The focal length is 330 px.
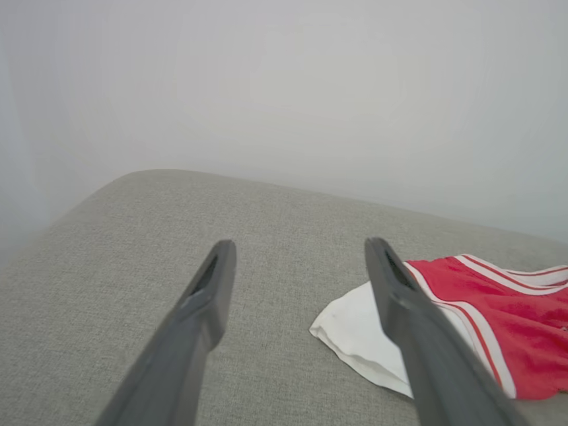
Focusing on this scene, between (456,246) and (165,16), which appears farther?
(165,16)

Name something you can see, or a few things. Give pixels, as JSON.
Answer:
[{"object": "garment", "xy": [567, 321]}]

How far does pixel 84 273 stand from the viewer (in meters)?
0.304

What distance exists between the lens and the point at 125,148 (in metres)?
0.675

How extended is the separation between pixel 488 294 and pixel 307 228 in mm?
197

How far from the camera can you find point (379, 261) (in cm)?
8.8

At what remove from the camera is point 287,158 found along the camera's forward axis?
0.632m

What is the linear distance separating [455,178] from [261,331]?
51.9 cm

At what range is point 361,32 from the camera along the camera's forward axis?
50.1cm

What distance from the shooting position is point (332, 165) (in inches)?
24.68

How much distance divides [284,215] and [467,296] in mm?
219

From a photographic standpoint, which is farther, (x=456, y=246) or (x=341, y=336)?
(x=456, y=246)

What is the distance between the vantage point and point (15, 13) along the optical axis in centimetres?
57.3

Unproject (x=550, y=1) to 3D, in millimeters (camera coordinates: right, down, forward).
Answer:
(407, -324, 445)

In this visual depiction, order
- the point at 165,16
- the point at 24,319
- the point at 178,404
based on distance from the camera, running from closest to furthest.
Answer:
the point at 178,404
the point at 24,319
the point at 165,16

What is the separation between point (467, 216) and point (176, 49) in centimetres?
63.9

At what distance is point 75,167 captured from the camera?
723 mm

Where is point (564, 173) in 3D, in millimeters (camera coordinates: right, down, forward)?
(536, -75, 579)
